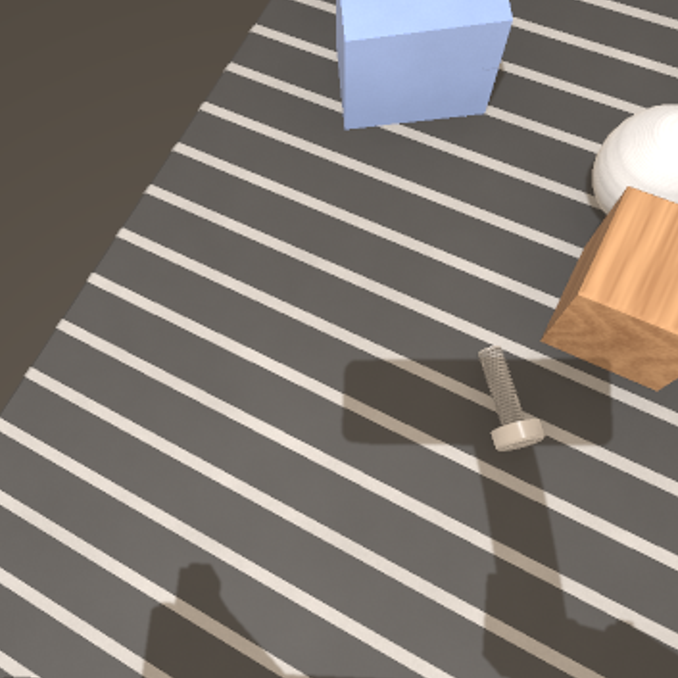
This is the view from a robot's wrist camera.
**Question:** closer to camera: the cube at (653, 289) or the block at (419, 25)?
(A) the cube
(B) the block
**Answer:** (A)

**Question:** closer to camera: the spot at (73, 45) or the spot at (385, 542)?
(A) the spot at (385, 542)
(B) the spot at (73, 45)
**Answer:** (A)

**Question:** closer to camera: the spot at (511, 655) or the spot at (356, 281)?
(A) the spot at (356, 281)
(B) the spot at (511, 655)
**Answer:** (B)

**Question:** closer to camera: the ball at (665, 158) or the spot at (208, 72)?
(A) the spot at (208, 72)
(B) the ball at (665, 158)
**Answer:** (B)

